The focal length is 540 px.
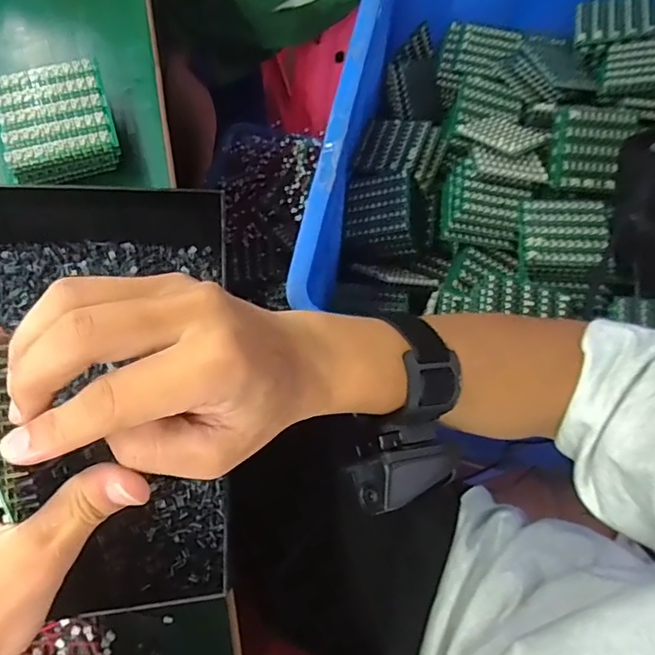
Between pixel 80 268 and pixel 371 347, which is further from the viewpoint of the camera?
pixel 80 268

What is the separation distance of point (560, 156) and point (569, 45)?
21.4 cm

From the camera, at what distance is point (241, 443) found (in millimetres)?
206

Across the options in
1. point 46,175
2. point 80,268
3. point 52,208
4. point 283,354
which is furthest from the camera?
point 52,208

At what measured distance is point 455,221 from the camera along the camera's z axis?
2.034 feet

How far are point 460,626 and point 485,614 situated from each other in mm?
22

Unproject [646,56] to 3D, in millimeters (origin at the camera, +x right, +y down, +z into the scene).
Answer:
(378, -320, 684)

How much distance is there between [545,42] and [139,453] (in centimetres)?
80.0

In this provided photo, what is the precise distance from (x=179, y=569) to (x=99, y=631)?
0.064 meters

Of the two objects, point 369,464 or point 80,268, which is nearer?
point 369,464

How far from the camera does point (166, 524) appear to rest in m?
0.297

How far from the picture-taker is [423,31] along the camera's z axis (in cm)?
81.4

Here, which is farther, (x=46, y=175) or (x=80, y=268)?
(x=46, y=175)

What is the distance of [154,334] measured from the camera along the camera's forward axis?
0.184m

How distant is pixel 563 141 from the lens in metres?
0.631

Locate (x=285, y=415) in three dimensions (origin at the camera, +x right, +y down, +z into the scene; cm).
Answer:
(-1.8, 3.8, 22.6)

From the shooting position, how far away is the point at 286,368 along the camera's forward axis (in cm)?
22.1

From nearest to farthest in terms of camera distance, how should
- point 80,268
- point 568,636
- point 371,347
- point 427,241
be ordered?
point 371,347
point 568,636
point 80,268
point 427,241

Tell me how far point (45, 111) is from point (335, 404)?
33.1cm

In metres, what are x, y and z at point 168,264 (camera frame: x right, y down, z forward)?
(-0.110, -0.043, 0.370)

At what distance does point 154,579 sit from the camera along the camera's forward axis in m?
0.289

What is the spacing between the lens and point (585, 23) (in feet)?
2.419

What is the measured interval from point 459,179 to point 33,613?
1.933 ft
